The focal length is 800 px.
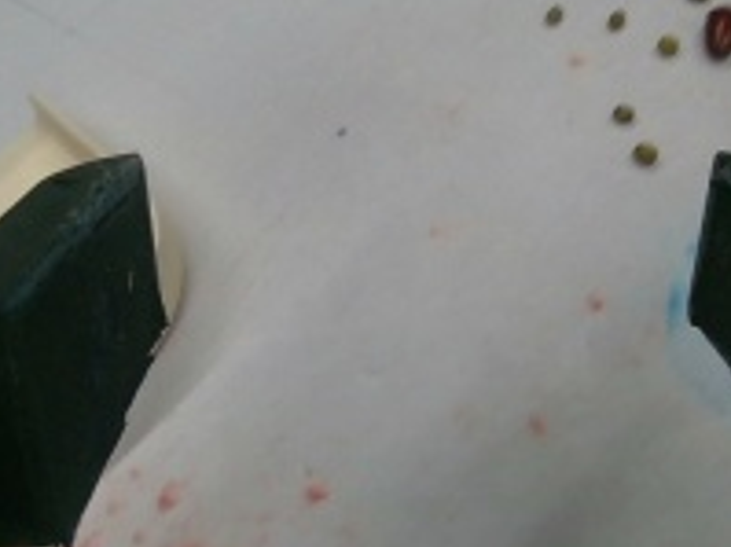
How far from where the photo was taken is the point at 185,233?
0.683ft

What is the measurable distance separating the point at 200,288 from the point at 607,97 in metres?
0.11

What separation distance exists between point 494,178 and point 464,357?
0.157 feet

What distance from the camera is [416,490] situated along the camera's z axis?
155mm

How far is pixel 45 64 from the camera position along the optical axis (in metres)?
0.27

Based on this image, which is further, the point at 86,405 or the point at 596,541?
the point at 596,541

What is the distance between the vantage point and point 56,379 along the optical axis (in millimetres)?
83

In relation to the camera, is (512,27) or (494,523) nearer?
(494,523)

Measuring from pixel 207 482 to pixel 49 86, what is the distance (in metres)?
0.16

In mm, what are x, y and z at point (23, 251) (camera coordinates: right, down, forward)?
(-36, -2, 85)

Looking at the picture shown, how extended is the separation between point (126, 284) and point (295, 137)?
0.12 metres

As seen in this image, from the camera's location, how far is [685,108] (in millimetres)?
185

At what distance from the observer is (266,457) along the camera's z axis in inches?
6.59

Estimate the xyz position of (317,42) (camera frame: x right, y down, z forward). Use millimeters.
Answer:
(-14, -69, 236)

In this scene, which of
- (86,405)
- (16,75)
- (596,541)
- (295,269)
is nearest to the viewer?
(86,405)

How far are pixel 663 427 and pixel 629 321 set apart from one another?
0.02 metres

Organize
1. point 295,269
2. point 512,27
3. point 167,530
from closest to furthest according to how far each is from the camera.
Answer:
point 167,530, point 295,269, point 512,27

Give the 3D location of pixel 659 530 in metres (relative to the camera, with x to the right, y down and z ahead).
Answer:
(0.052, 0.045, 0.139)

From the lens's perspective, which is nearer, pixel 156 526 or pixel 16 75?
pixel 156 526

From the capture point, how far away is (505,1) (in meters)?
0.22

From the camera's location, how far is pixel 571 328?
0.537 ft

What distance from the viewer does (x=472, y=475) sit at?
0.15 metres

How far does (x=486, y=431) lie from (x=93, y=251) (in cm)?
9.1
